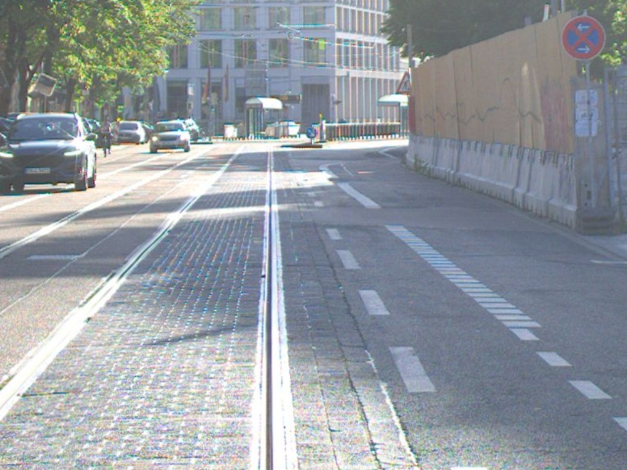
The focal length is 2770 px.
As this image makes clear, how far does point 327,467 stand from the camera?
11565 mm

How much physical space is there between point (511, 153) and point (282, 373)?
39.7 m

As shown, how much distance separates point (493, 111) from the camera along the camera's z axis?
199 ft

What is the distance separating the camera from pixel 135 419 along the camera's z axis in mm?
13491

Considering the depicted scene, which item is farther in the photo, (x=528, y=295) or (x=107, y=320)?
(x=528, y=295)

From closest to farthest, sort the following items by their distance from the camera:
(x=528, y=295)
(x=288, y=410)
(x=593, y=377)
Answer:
(x=288, y=410)
(x=593, y=377)
(x=528, y=295)

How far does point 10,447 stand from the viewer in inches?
492

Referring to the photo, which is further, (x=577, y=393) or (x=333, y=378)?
(x=333, y=378)

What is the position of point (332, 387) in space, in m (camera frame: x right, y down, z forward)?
(0.10, 0.81, 14.91)

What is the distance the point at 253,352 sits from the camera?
56.2ft

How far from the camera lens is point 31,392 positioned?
595 inches

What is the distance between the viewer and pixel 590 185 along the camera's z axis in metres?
40.0

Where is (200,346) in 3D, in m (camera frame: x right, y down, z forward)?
(-0.71, 0.70, 17.53)

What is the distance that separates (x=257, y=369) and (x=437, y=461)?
411cm

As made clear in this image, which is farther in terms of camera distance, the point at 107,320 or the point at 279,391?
the point at 107,320

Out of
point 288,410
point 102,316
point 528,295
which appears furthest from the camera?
point 528,295

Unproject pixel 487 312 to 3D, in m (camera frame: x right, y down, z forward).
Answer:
(1.27, 0.56, 20.22)

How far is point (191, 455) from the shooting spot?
1206 cm

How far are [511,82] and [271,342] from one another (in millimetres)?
37854

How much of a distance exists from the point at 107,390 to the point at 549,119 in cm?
3334

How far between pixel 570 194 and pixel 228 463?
100ft

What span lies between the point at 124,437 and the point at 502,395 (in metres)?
2.58

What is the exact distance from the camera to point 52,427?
525 inches
